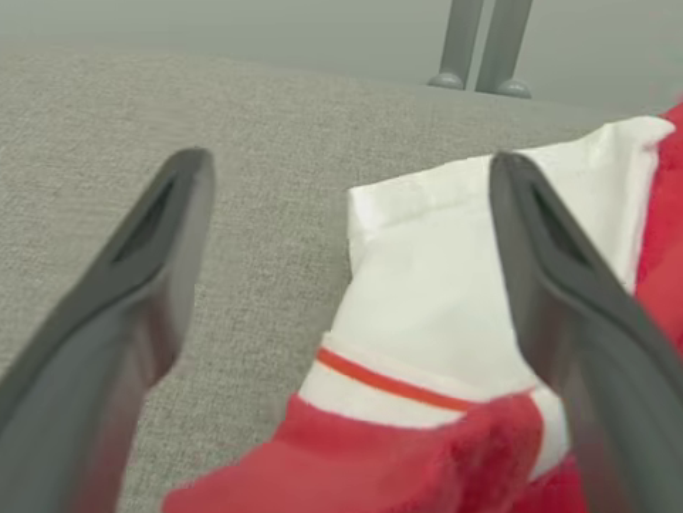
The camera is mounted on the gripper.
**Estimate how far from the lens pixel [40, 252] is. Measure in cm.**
28.6

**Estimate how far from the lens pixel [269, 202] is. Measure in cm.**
32.0

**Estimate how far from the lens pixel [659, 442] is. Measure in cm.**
6.9

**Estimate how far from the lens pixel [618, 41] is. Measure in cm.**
69.3

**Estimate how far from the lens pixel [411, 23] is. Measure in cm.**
69.7

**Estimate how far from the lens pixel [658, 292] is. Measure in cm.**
18.2

